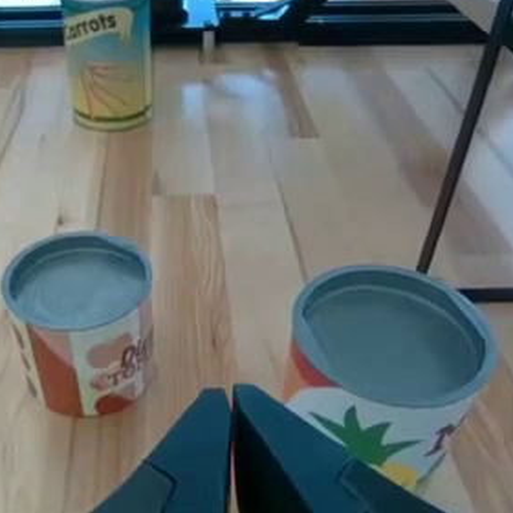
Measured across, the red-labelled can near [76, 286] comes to 5.7 cm.
